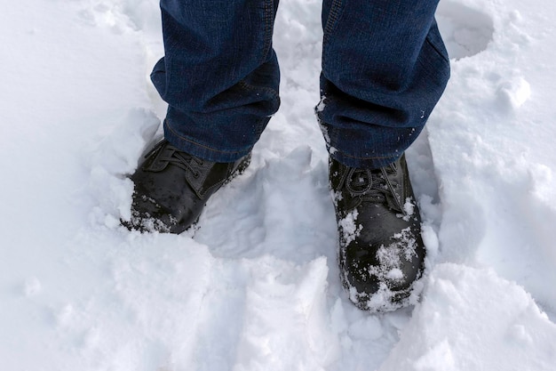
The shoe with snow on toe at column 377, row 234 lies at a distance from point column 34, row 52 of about 597 mm.
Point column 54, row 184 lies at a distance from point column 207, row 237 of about 217 mm.
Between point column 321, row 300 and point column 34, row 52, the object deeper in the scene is point column 34, row 52.
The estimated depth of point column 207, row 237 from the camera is 1033 mm.
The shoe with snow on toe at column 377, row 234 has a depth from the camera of 967 mm.
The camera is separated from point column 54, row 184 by 999 mm.
